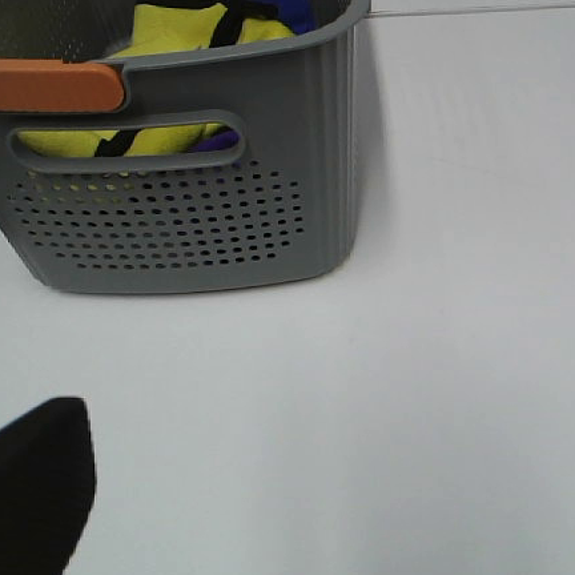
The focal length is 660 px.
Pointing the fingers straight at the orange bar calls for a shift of 14 centimetres to the left and 4 centimetres up.
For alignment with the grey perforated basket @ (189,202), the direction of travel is left.
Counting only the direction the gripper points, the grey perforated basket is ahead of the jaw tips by 25 centimetres.
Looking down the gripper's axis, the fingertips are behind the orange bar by 20 centimetres.
